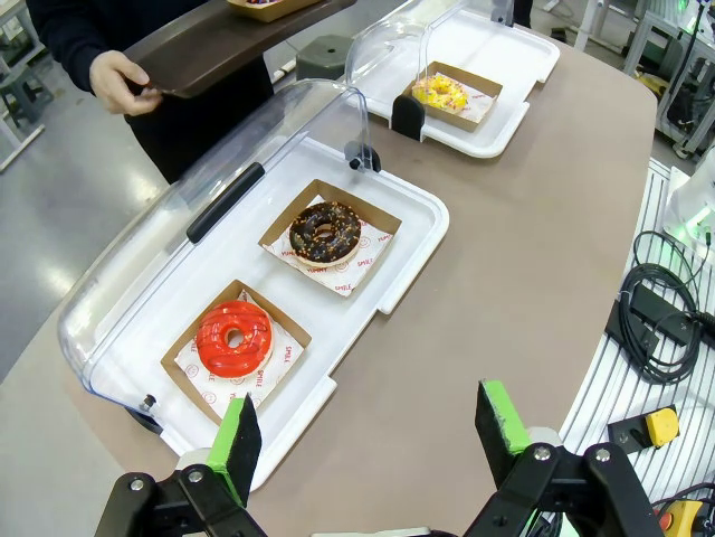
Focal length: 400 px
The chocolate donut seen at (324,234) measures 3.6 inches across.
From the viewpoint of this photo, the chocolate donut seen at (324,234) is 20.3 inches away.
